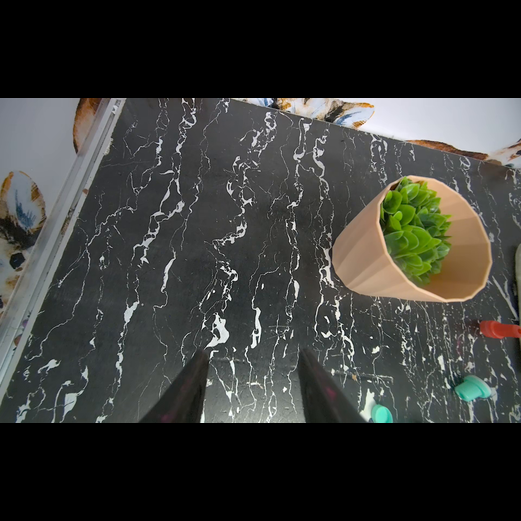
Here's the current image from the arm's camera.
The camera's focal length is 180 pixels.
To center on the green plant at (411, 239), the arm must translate right.
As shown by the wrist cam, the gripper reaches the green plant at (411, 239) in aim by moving up.
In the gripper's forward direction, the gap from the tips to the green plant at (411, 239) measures 11.0 cm.
